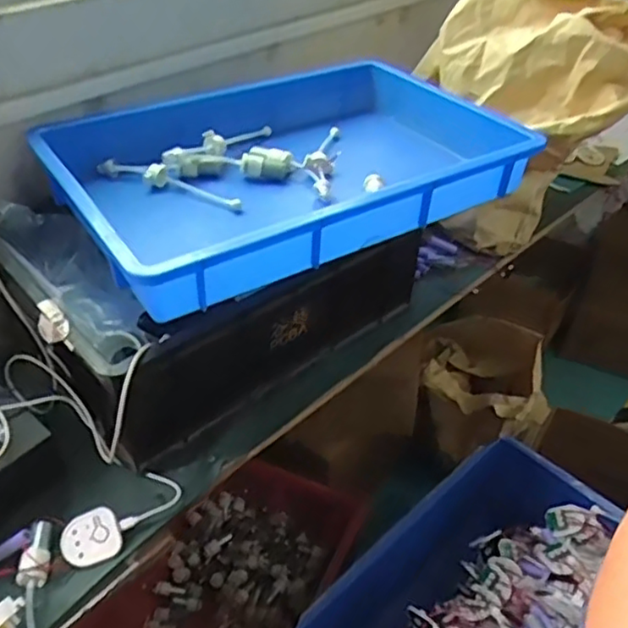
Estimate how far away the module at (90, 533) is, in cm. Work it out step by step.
Edge pixels: (60, 551), (119, 526)
True span ≈ 6.6 cm
Span in the image = √((119 - 60)² + (551 - 526)²) = 64 px
Focal length ≈ 650 px
Distance from the camera = focal length × true span / span in the image = 650 × 6.6 / 64 = 67.0 cm
